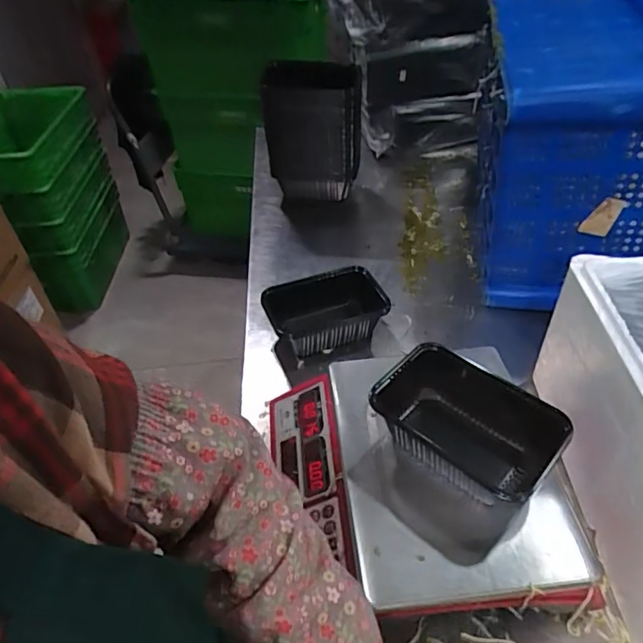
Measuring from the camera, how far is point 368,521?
0.522m

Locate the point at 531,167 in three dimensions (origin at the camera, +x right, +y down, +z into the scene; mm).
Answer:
(290, -212, 726)

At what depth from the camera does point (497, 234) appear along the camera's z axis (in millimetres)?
822

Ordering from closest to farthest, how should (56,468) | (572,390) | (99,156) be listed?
(56,468) → (572,390) → (99,156)

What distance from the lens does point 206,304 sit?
2191 mm

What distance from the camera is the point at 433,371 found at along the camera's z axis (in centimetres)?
60.7

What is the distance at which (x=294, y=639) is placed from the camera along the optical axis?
0.363m

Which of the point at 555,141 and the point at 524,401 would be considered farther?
the point at 555,141

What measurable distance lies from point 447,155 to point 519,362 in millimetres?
686

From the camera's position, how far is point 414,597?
0.473m

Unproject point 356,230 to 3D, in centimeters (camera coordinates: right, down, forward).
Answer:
(8.1, -21.3, 122.5)

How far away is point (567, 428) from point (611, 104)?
0.412 metres

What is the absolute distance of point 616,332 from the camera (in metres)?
0.548

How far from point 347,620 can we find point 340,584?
2.4 cm

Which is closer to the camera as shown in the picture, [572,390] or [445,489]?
[445,489]

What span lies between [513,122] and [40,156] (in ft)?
5.149

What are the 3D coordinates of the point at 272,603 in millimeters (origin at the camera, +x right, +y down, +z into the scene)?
(-33, 191, 358)

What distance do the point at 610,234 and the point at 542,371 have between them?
0.755 ft

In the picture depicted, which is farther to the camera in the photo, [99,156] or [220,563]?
[99,156]

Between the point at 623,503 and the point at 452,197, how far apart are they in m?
0.825

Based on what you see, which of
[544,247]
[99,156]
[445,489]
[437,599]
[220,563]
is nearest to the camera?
[220,563]

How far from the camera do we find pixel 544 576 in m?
0.480

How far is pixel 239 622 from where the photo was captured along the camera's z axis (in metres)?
0.367
